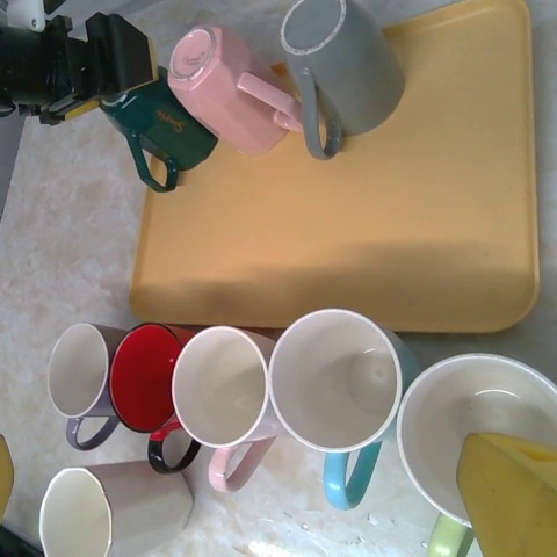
Suppose the camera faces due south. Is the pink handle seen at [228, 484] on the east or west side of the white mug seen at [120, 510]?
West
Would a small rightward step of the gripper, as seen by the wrist camera, shrink its side-to-side gap to the blue handle seen at [344, 496]?
Yes
Which edge should a side-to-side scan start from, left or right, if the blue handle seen at [344, 496] is meant to come after the white mug?
Left
